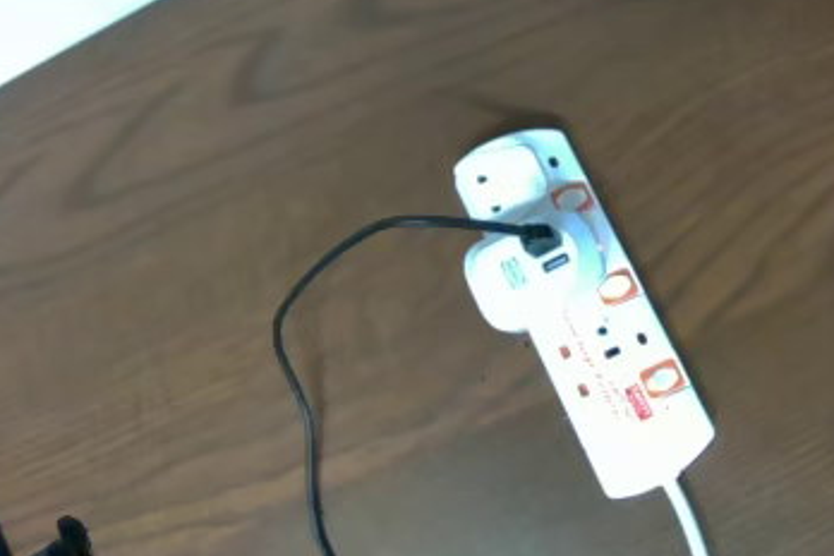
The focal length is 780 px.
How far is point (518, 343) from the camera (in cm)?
44.7
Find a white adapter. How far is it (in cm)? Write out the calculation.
Position in the image: (559, 291)
Opposite edges: (482, 145), (659, 485)
Apparent span = sqrt((659 - 482)^2 + (485 - 145)^2) = 383 px
Physical span: about 20.7 cm
Distance = focal length * physical span / apparent span = 780 * 20.7 / 383 = 42.2 cm
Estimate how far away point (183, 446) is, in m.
0.481
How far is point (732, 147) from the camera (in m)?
0.442
